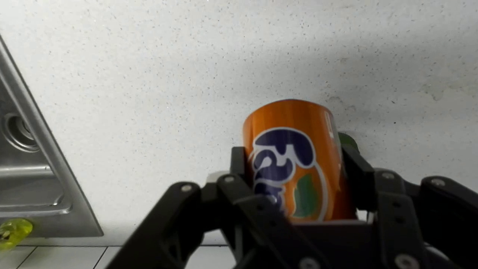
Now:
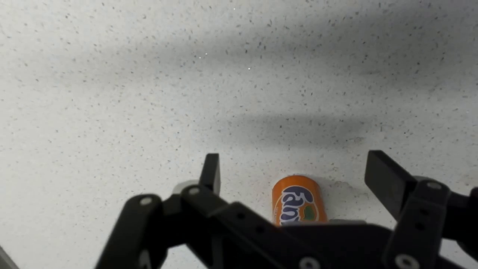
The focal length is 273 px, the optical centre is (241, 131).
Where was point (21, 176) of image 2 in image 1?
[100, 109]
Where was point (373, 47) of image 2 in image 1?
out of view
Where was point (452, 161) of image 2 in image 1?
[413, 73]
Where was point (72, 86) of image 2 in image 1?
[144, 31]
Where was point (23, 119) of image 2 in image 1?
[107, 60]
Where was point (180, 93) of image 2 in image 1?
[218, 32]
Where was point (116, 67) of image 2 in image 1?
[175, 15]
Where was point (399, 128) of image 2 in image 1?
[371, 48]
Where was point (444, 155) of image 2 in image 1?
[406, 68]
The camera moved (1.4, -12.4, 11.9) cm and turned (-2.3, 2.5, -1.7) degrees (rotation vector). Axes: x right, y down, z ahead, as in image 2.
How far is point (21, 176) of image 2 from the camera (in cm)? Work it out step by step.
Match in image 1: (100, 109)
Lens distortion: small
With the camera's turn undone = (100, 109) rotated by (2.3, -2.5, 1.7) degrees = (85, 93)
Disparity in y = 93 - 176 = -83 px
Pixels from centre = 93 - 131 = -38 px
Depth = (focal length * move down - pixels from centre * move ahead) / disparity = (273 * (-12.4) - (-38) * 11.9) / (-83) = (-3385.2 - (-452.2)) / (-83) = -2933 / (-83) = 35.3 cm
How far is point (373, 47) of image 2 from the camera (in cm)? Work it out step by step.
Match in image 1: out of view, so can't triangulate
Estimated depth ≈ 23.5 cm
